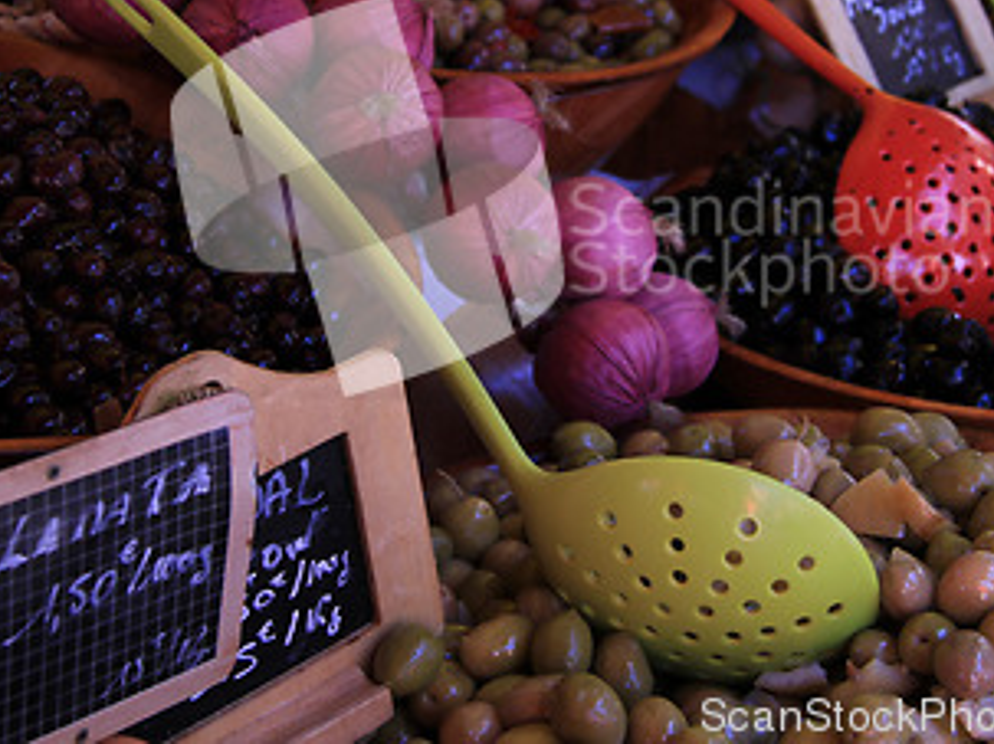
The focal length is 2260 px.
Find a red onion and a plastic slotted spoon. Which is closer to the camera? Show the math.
Red onion: at (497, 237), depth ≈ 84.4 cm
Plastic slotted spoon: at (624, 512), depth ≈ 72.8 cm
Compare the depths: 72.8 < 84.4
Answer: plastic slotted spoon
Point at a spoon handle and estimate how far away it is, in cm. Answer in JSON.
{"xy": [329, 208], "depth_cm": 75.3}
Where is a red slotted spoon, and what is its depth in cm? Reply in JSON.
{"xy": [897, 152], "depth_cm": 96.9}
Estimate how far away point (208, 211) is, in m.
0.831
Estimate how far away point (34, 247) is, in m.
0.792
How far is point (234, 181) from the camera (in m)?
0.834
